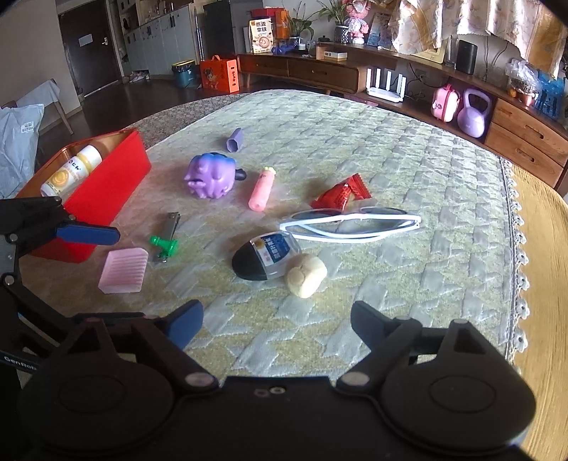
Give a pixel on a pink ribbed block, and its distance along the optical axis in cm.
(124, 271), 21.1 cm

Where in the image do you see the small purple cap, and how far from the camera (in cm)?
(234, 140), 33.2 cm

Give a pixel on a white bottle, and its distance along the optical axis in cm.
(72, 168), 28.4 cm

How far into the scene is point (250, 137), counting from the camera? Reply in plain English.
Point (250, 137) appears at a camera distance of 36.5 cm.

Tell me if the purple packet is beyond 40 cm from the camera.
I don't see a purple packet.

